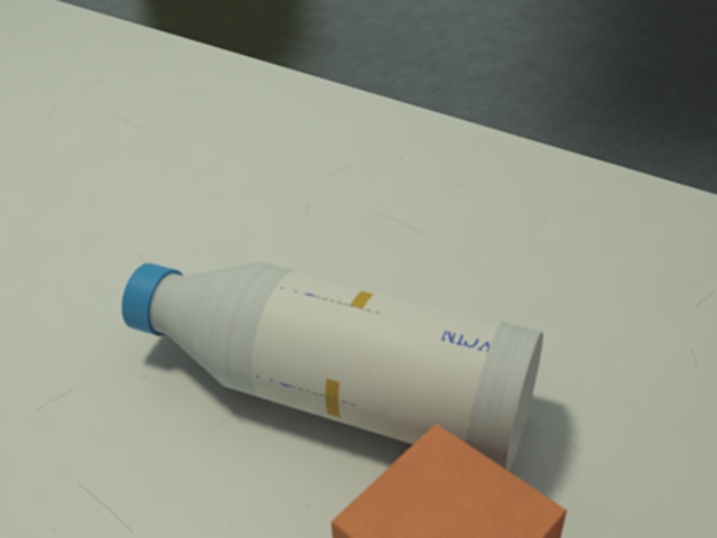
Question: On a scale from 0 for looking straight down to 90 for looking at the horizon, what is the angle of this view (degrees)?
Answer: 51

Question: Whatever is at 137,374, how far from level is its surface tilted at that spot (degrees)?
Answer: 0

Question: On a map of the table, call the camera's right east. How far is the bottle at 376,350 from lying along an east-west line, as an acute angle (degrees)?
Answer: 22

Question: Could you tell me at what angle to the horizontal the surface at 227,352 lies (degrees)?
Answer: 69

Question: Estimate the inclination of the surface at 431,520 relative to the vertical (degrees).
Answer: 90

